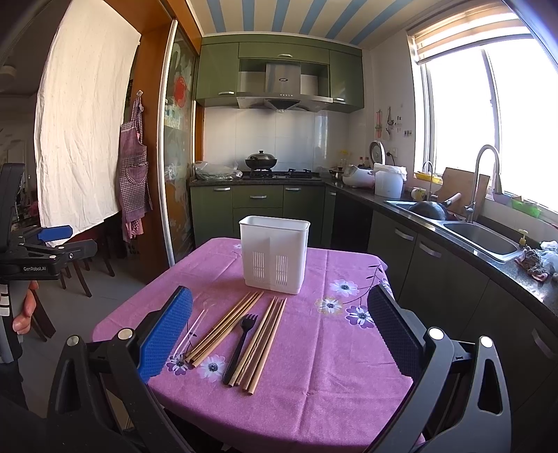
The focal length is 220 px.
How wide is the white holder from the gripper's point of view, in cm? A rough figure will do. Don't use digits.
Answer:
fourteen centimetres
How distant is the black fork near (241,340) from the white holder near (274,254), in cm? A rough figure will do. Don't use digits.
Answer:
nineteen centimetres
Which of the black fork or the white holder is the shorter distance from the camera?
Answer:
the black fork
